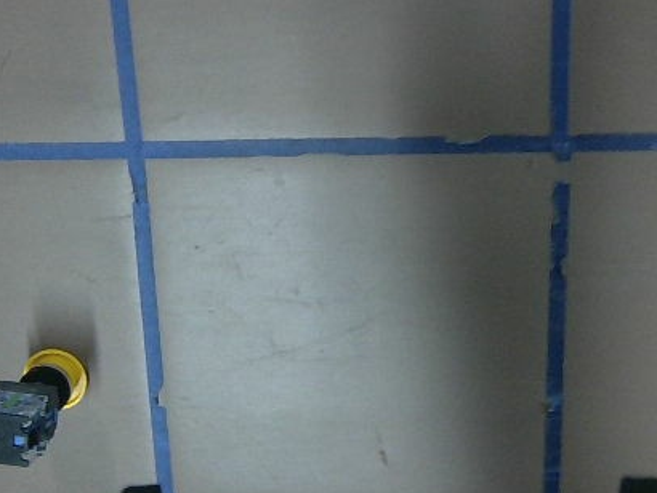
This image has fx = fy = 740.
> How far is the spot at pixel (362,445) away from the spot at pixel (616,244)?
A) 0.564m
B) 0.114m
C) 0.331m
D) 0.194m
D
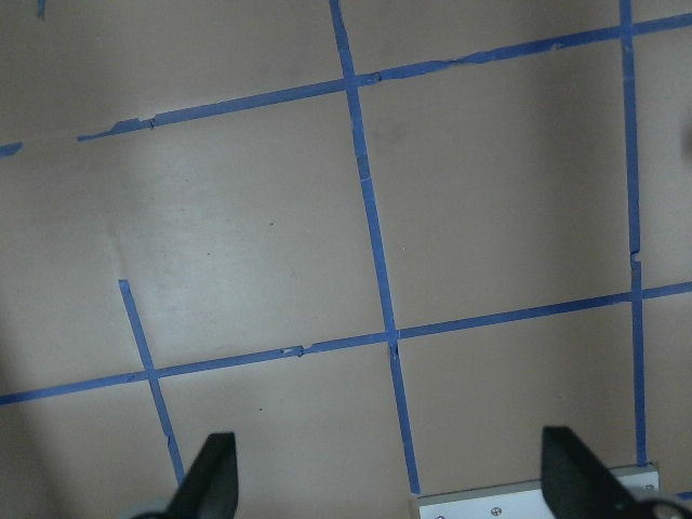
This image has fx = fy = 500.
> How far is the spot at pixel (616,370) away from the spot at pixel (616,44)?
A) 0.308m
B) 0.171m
A
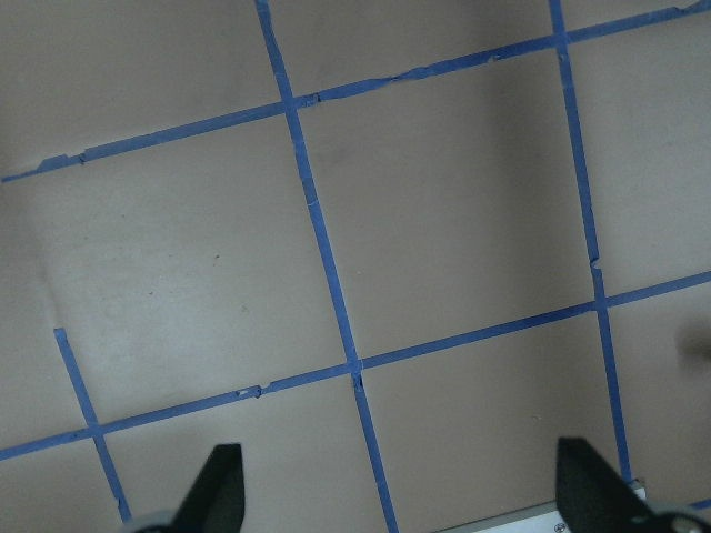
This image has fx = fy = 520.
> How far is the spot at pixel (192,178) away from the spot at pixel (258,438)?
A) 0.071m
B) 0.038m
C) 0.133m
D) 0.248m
D
